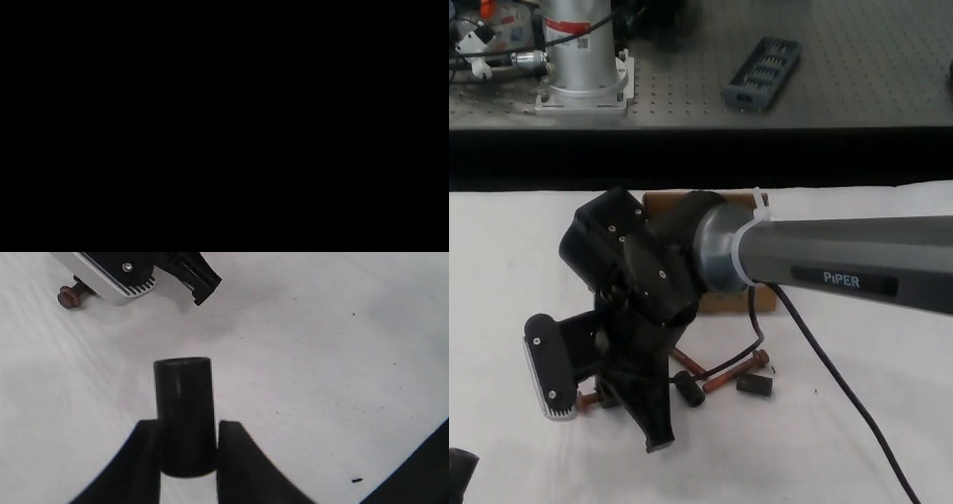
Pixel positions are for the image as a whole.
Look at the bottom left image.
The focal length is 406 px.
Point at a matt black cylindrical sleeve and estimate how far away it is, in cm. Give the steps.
Pixel: (184, 394)
Opposite edges: (181, 359), (190, 477)
Apparent size = √((190 − 181)² + (477 − 359)²) = 118 px
Real size ≈ 3.4 cm
Distance from the camera = focal length × real size ÷ apparent size = 406 × 3.4 ÷ 118 = 11.7 cm
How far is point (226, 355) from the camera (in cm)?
37.8
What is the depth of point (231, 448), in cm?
9.7
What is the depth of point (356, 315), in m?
0.420
